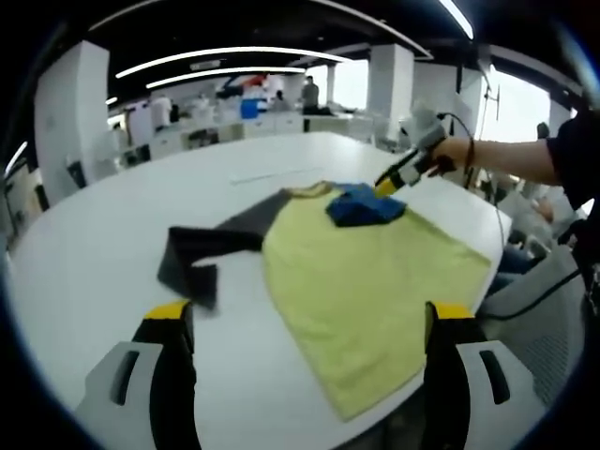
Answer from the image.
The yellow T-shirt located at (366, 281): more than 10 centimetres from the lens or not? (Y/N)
Y

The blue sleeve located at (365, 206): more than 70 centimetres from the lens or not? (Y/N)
N

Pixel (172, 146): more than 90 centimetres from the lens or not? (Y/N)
Y

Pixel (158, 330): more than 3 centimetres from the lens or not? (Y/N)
Y

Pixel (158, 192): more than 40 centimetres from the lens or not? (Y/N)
Y

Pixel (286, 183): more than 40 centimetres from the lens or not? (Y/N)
Y

